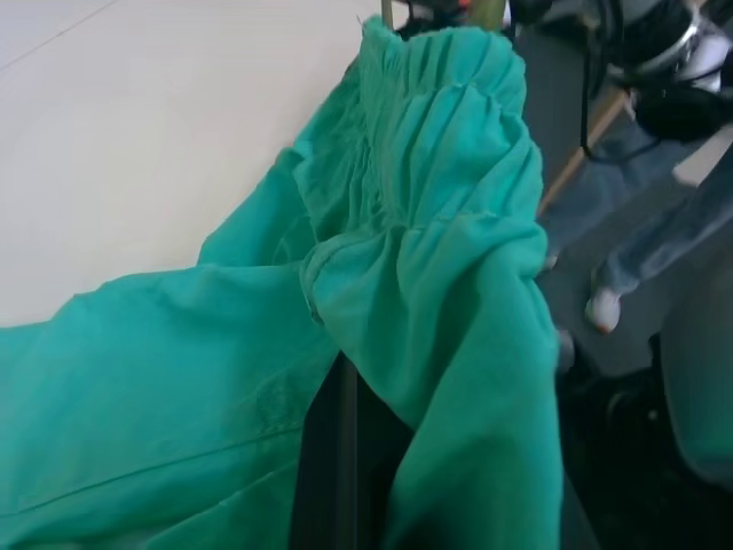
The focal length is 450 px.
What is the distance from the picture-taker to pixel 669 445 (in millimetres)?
322

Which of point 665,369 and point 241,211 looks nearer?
point 241,211

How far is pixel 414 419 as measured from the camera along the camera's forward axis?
2.48 inches

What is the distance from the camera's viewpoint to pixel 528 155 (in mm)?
84

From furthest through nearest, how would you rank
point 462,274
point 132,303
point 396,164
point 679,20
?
point 679,20 > point 132,303 > point 396,164 > point 462,274

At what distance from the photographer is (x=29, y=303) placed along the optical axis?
224 mm

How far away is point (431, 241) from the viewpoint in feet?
0.226

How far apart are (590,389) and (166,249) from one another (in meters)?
0.373

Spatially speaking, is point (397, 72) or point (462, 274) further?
point (397, 72)

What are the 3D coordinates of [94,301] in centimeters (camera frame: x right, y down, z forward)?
(-13.0, 1.2, 21.2)

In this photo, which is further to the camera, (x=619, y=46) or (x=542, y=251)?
(x=619, y=46)

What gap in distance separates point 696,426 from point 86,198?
40.8cm

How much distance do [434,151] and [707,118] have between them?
1.151 ft

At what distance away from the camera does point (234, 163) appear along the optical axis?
1.079 ft

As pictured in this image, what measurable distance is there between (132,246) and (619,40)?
0.353 metres

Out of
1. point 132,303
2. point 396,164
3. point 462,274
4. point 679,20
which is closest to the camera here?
point 462,274

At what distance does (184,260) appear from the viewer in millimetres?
263

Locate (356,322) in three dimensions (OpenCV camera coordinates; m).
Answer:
(-0.002, 0.007, 0.068)

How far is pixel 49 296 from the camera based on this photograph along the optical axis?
0.229m

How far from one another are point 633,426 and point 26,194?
1.497ft

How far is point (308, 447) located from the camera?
6.2 cm

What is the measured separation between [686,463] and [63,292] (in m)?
0.396

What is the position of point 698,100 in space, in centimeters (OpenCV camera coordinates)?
(24.1, -13.0, 32.6)
